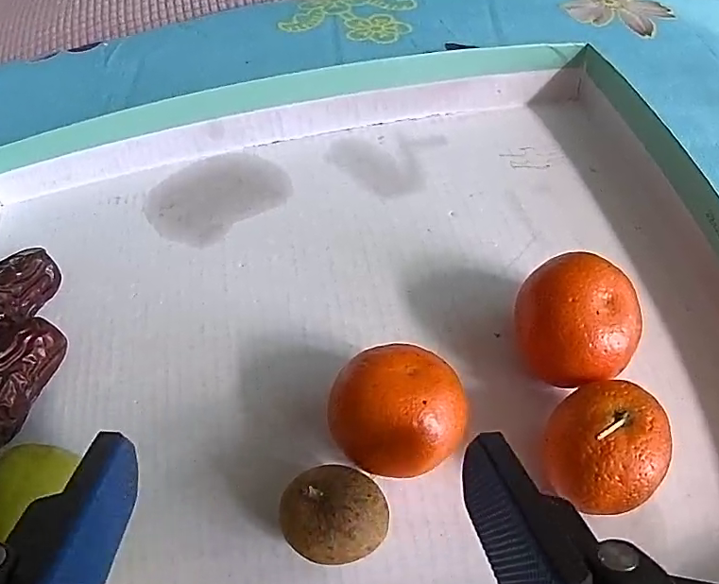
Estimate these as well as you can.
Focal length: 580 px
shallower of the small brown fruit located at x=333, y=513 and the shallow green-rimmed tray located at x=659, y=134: The small brown fruit
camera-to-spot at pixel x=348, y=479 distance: 5 inches
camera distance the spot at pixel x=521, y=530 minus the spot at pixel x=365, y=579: -2 inches
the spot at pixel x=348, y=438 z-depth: 5 inches
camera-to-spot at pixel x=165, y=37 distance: 12 inches
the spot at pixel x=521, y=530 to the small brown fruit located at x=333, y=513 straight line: 2 inches
